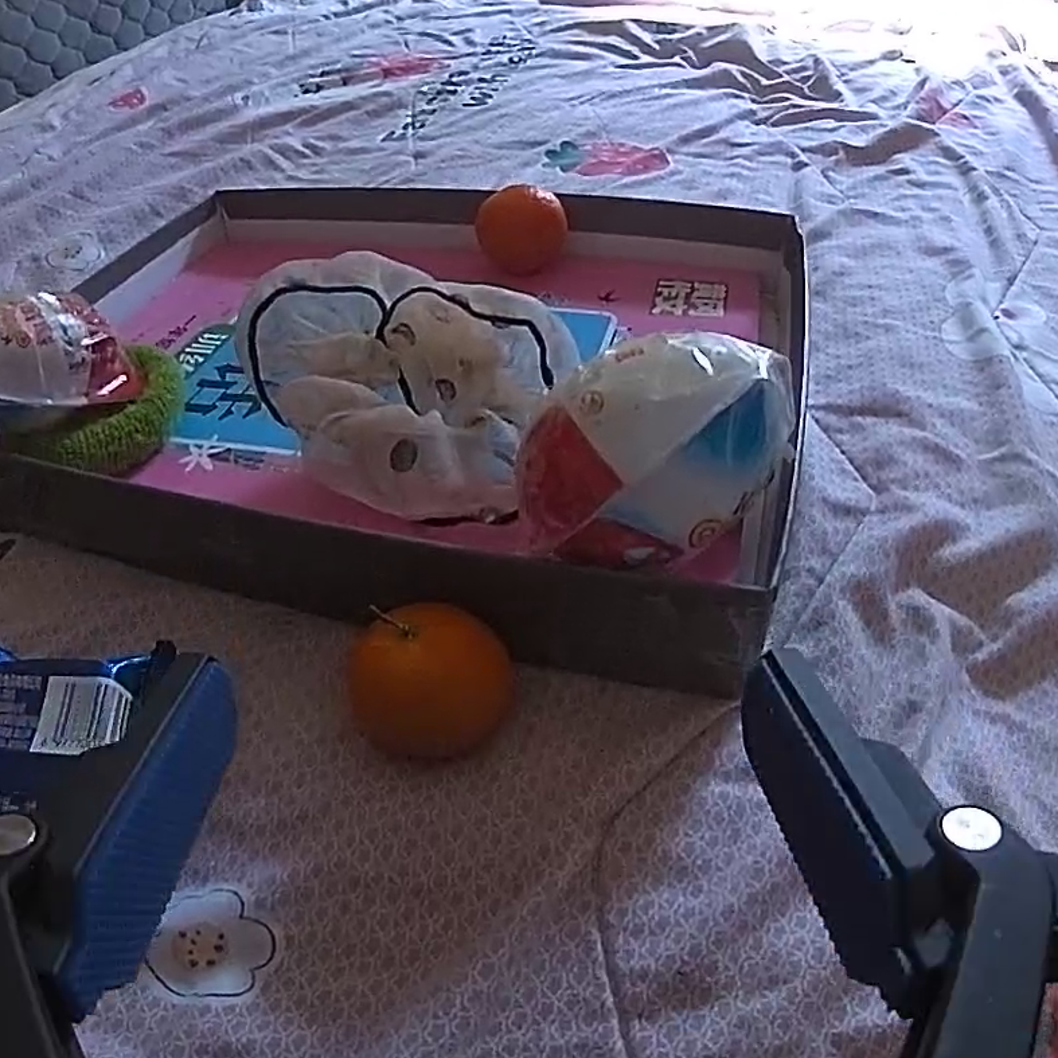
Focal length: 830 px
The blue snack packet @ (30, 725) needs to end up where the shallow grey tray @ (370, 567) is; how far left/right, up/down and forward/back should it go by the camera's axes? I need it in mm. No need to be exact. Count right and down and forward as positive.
(83, -38, 30)
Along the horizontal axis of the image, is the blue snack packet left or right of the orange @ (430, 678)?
left
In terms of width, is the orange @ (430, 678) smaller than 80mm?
Yes.
